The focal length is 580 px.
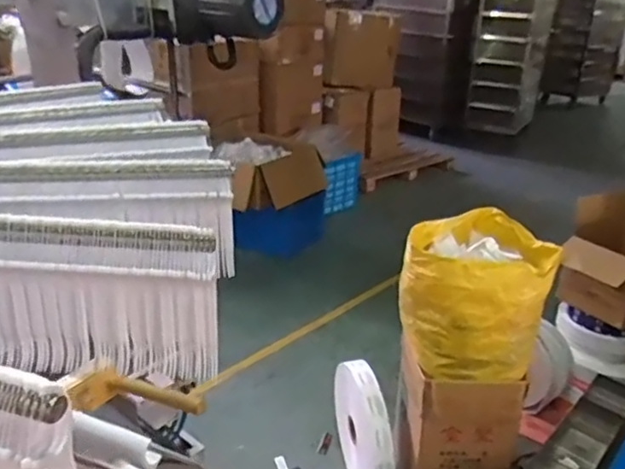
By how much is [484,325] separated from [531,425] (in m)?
0.86

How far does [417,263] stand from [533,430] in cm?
100.8

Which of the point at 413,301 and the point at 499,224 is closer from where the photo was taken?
the point at 413,301

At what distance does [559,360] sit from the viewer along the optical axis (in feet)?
6.53

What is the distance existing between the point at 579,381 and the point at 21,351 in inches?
83.23

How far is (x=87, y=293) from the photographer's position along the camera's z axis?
10.60 inches

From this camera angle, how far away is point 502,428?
1409 mm

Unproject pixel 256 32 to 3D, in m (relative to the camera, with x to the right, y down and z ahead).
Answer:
(-0.062, -0.226, 0.670)

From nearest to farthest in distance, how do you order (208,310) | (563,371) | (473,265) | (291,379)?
(208,310) → (473,265) → (563,371) → (291,379)

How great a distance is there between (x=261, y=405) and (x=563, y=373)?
108.0 centimetres

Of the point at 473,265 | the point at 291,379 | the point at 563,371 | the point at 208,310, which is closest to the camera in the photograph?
the point at 208,310

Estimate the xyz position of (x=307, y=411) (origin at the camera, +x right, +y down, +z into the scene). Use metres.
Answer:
(-0.015, 0.634, 2.065)

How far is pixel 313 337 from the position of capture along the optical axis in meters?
2.46

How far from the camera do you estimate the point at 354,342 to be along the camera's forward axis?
239.5 centimetres

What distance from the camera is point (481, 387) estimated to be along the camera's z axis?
1362 millimetres

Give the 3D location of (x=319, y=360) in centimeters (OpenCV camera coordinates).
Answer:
(3.1, 49.8, 229.0)

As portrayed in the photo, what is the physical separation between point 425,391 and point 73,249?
50.04 inches

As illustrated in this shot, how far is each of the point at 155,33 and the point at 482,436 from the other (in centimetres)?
118.9

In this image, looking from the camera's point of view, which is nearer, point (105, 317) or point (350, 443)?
point (105, 317)

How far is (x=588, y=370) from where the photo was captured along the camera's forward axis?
2018mm

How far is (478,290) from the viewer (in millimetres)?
1309

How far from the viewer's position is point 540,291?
1313 mm

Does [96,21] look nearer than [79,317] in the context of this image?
No
